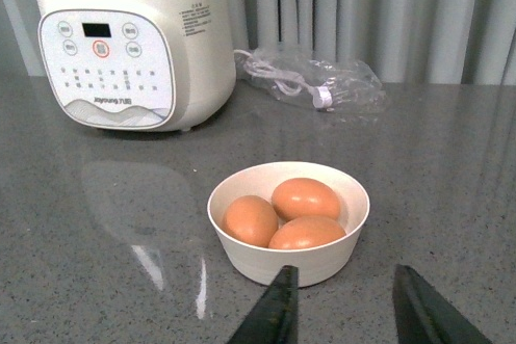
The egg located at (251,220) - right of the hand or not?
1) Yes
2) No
2)
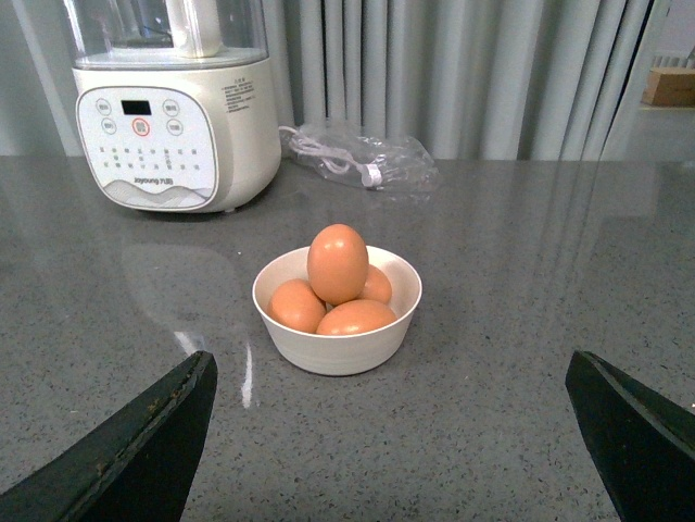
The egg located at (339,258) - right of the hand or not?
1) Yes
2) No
2)
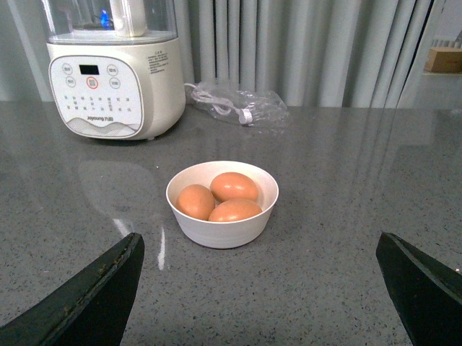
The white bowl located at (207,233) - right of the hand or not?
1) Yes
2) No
2)
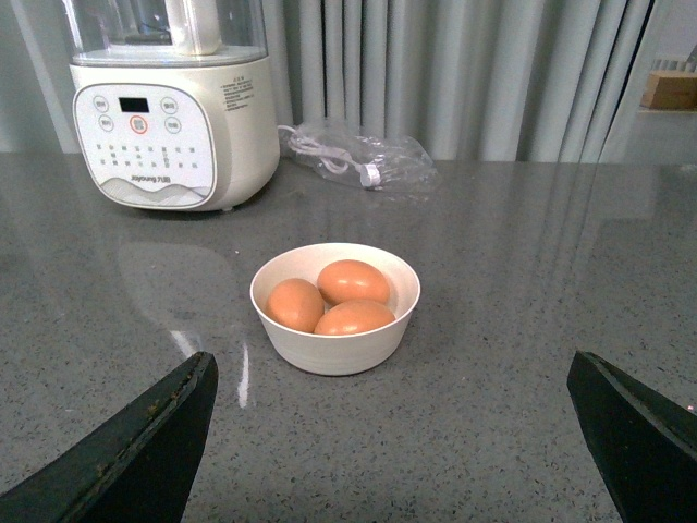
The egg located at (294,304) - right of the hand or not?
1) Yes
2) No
2)
